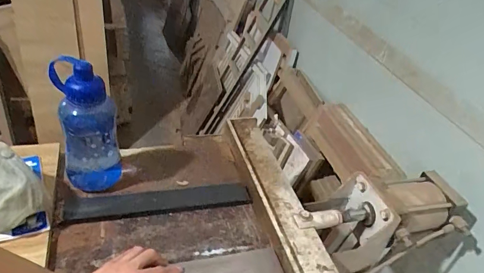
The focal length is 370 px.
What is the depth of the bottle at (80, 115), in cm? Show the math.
Edge pixels: (74, 56), (99, 192)
True size ≈ 25.8 cm
Size in the image = √((99 − 74)² + (192 − 56)²) = 138 px
Depth = focal length × true size ÷ size in the image = 370 × 25.8 ÷ 138 = 69.2 cm
